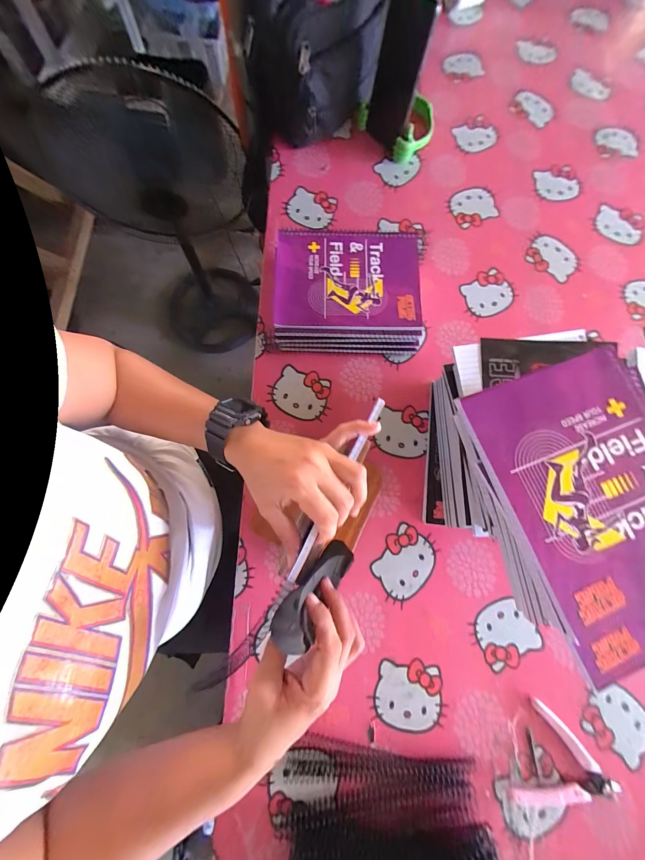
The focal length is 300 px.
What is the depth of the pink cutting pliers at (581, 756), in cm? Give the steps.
Edge pixels: (508, 790), (621, 790)
Physical span across the view ≈ 12.8 cm
Span in pixels = 621 − 508 = 113 px
Depth = focal length × physical span / span in pixels = 300 × 12.8 / 113 = 34.0 cm
